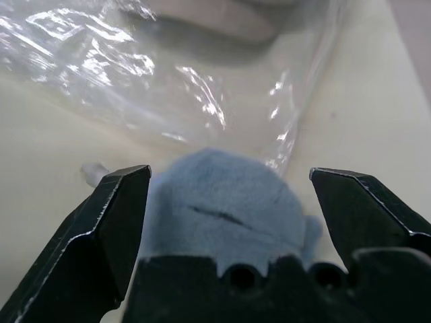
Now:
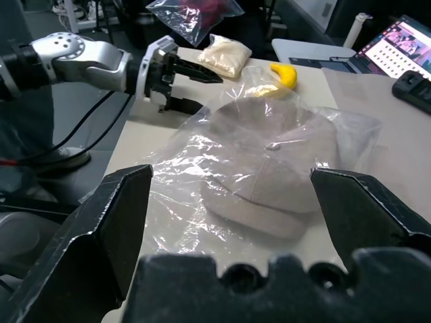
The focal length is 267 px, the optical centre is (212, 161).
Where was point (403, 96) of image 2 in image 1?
out of view
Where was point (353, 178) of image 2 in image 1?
on the gripper
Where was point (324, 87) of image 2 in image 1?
out of view
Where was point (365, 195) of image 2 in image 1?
on the gripper
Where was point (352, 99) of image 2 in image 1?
out of view
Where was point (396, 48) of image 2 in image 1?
out of view
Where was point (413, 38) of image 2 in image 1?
out of view
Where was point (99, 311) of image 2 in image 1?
on the gripper
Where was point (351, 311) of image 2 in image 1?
on the gripper
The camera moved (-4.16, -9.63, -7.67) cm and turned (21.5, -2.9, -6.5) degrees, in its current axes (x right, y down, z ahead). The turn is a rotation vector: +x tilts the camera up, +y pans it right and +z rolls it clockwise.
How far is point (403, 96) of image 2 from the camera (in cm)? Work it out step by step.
In image 1: out of view, so can't triangulate
Depth by eye ≈ 57.1 cm
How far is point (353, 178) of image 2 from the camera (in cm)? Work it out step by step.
In image 1: it moves with the camera, so can't triangulate
Depth by eye ≈ 7.6 cm
